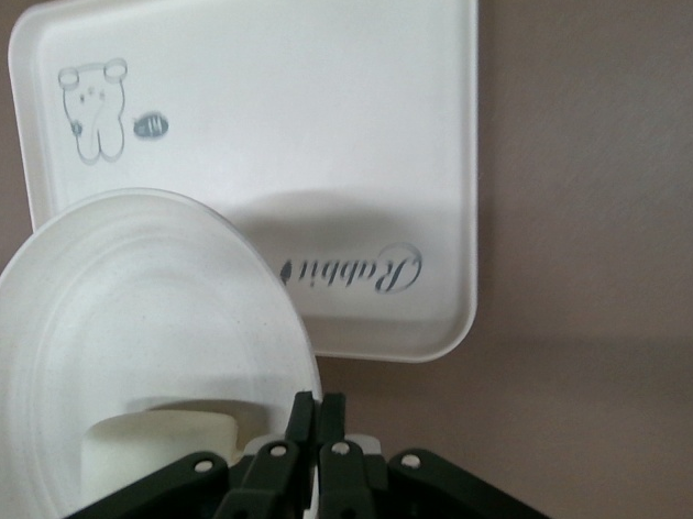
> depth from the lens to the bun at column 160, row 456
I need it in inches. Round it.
Roughly 7 inches
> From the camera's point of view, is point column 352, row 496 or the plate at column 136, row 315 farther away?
The plate at column 136, row 315
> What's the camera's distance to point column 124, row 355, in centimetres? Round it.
Roughly 20 centimetres
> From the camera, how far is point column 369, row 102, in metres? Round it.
Roughly 0.23 metres
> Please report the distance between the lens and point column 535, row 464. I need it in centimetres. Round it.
Roughly 23 centimetres
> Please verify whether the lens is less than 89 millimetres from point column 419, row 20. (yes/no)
No
